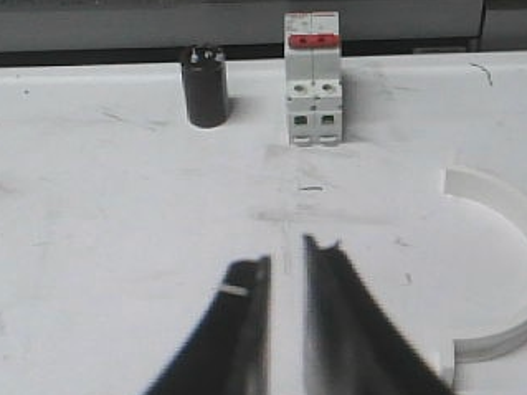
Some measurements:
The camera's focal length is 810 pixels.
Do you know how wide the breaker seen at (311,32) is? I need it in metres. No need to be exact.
0.03 metres or so.
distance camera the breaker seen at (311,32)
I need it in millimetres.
About 509 millimetres.
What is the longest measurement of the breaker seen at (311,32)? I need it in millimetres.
It measures roughly 84 millimetres.
